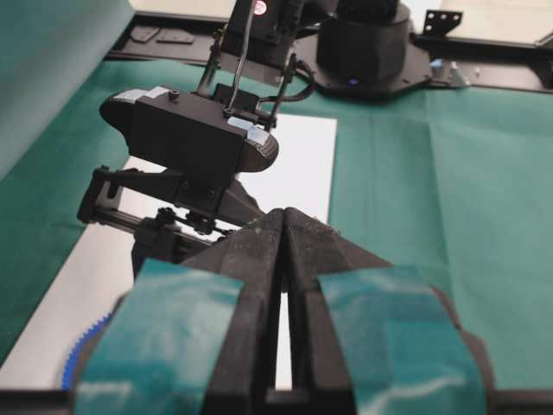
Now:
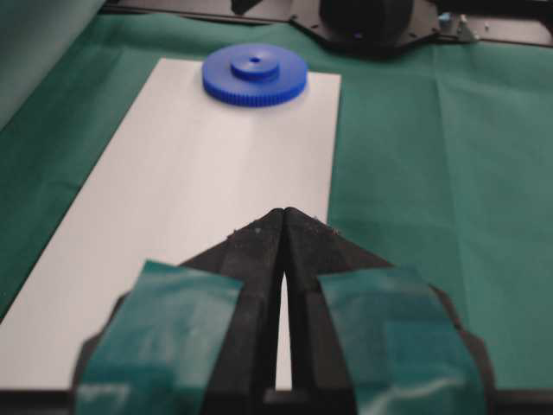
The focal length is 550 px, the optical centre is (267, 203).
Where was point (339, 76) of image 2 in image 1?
[334, 121]
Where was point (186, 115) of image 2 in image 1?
hidden
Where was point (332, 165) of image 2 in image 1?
[328, 207]
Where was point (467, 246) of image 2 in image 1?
[460, 286]
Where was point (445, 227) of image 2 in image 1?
[438, 267]
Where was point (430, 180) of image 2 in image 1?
[423, 221]
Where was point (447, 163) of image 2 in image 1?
[439, 205]
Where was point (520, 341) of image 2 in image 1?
[512, 380]
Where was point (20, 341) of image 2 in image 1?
[22, 379]
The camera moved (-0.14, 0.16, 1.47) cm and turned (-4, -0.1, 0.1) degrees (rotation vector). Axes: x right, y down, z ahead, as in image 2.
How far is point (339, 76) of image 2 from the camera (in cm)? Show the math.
Same point in image 1: (334, 121)
Lens distortion: small
Corrected for the turn = (334, 121) rotated by (4, 0.1, -0.1) degrees = (336, 81)
Parallax in y = 81 − 76 = 5 px, too small to triangulate
Depth ≈ 61.8 cm
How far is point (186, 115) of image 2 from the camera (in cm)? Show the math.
Same point in image 1: hidden, so can't triangulate
Depth ≈ 55.0 cm
